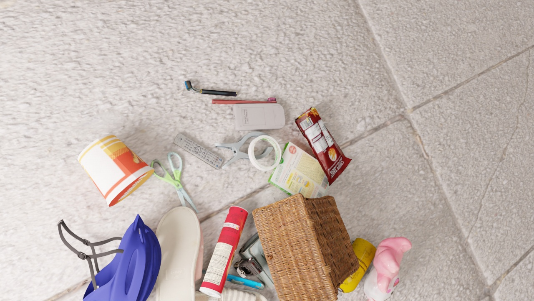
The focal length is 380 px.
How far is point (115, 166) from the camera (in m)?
0.792
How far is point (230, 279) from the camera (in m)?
0.949
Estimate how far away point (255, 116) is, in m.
1.057
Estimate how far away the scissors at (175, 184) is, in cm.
94.6
